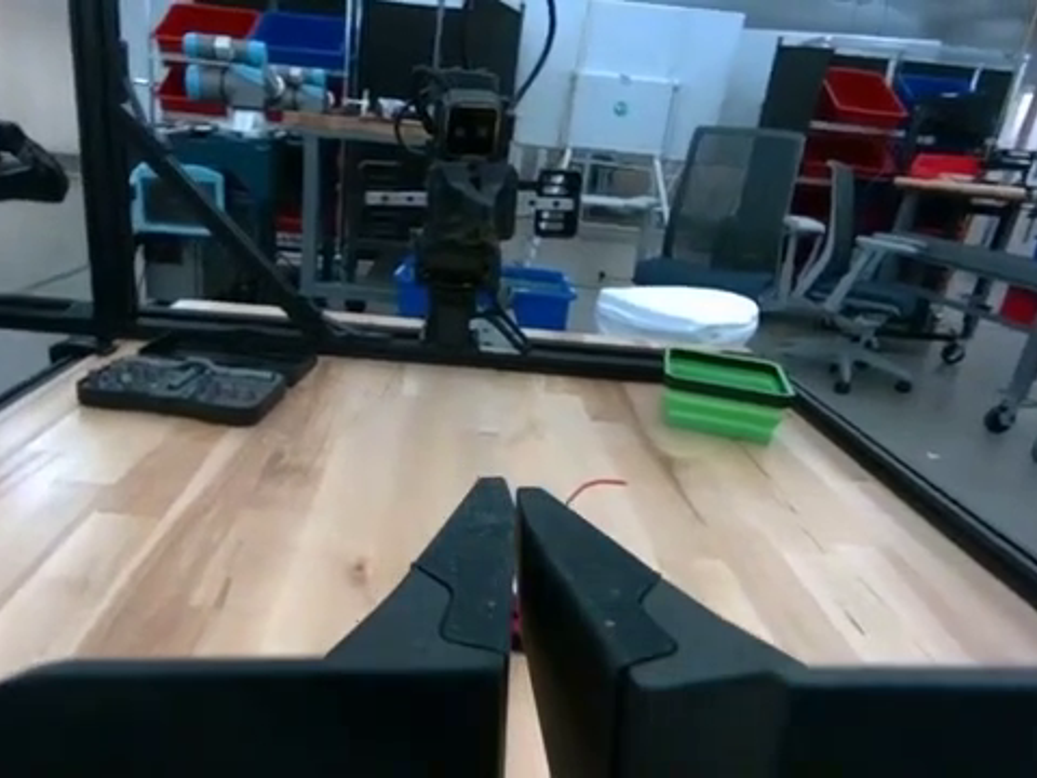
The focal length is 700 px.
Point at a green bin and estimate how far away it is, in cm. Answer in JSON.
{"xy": [731, 392], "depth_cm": 62.0}
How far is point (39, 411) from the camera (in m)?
0.560
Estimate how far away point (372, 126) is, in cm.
239.0
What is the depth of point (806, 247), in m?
3.299
